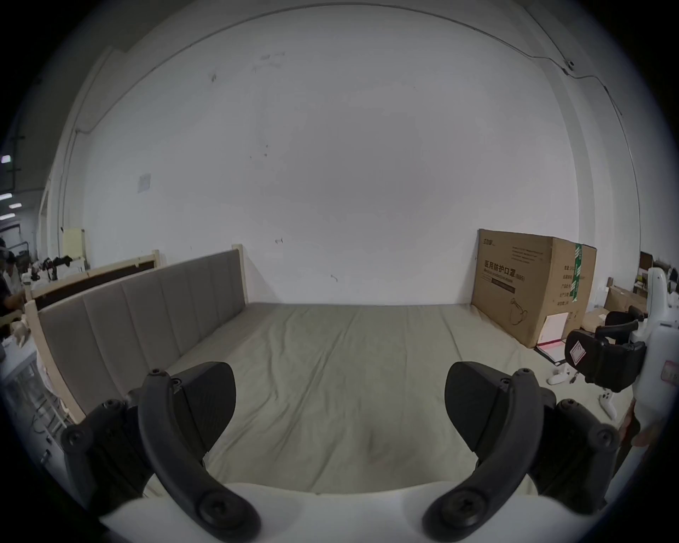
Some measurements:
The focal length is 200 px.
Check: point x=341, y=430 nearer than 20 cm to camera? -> nope
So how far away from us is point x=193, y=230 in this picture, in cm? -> 117
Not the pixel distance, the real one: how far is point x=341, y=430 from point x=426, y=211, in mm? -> 1121
